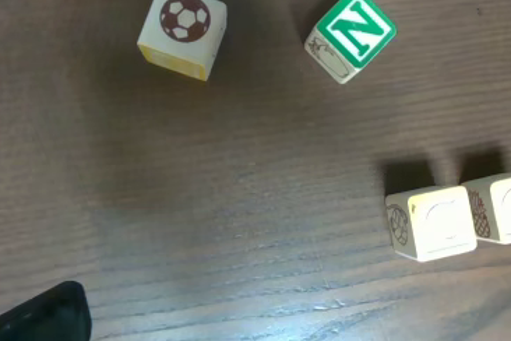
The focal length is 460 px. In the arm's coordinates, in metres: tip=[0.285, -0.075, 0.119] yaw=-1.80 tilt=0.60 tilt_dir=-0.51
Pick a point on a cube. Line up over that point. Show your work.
Cube: pixel (353, 31)
Going straight down, the gripper lands at: (251, 249)
Gap right in the picture ≈ 0.041 m
Gap up in the picture ≈ 0.100 m
Picture right, in the arm's axes = (cos(yaw), sin(yaw)) = (cos(-1.80), sin(-1.80)) = (-0.227, -0.974)
Picture up, in the arm's axes = (-sin(yaw), cos(yaw)) = (0.974, -0.227)
Move = gap right × picture right + gap up × picture up = 0.041 × (-0.227, -0.974) + 0.100 × (0.974, -0.227) = (0.088, -0.063) m
New position = tip + move = (0.285, -0.075) + (0.088, -0.063) = (0.373, -0.138) m
Length of the move = √(0.088² + (-0.063)²) = 0.108 m
Lined up before moving (within 0.02 m)? 0.108 ≥ 0.02, so no
